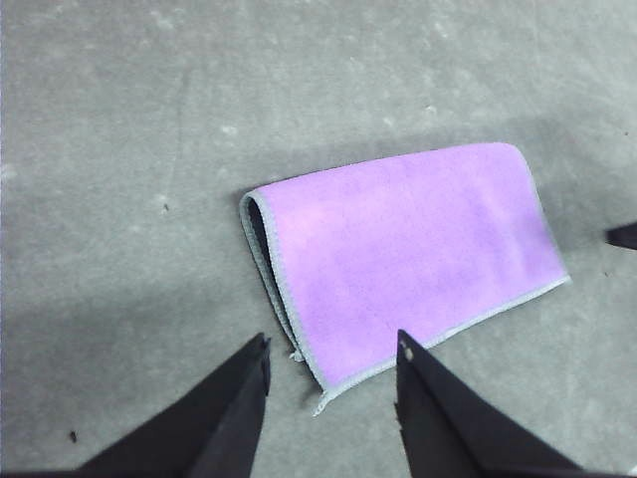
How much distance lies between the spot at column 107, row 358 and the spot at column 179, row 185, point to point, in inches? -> I'd say 4.1 inches.
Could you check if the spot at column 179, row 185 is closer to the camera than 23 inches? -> yep
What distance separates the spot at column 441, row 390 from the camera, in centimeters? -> 9.4 centimeters.
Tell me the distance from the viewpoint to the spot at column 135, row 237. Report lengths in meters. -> I'd estimate 0.253 meters.
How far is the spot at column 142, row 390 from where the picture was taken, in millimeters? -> 227 millimeters or so.
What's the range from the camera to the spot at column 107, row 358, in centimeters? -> Roughly 22.6 centimeters.
